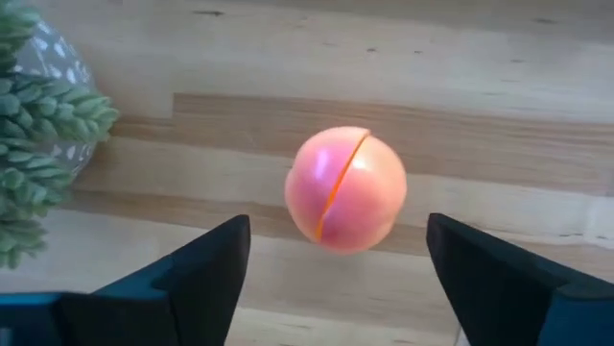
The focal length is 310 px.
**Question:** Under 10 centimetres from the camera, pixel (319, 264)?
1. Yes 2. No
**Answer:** 2

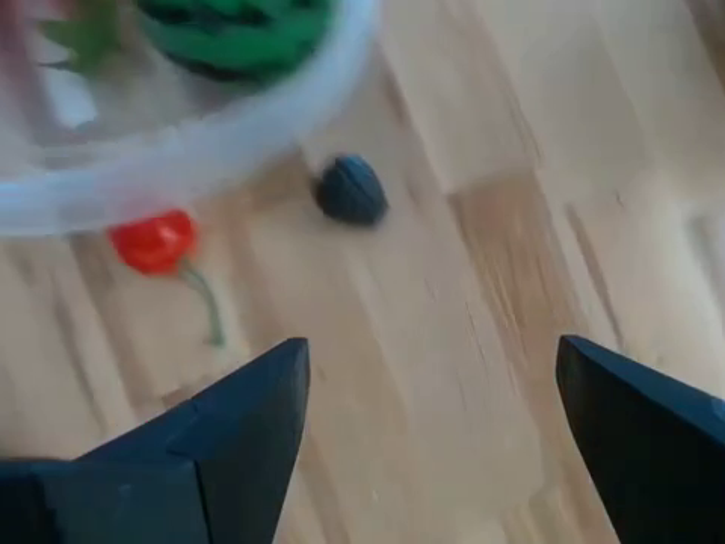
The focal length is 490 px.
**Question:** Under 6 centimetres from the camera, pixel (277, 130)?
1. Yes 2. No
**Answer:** 2

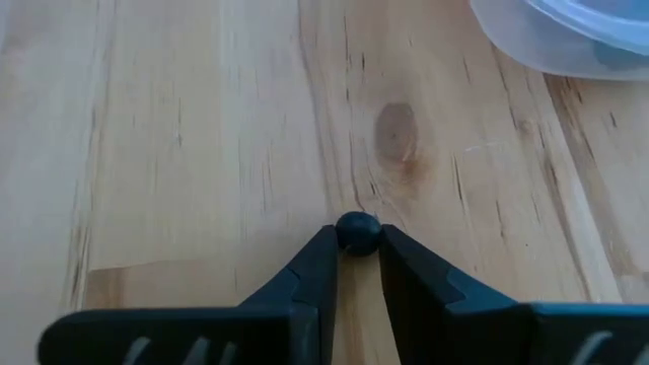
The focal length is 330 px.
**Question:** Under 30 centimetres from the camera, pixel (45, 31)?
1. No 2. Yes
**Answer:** 2

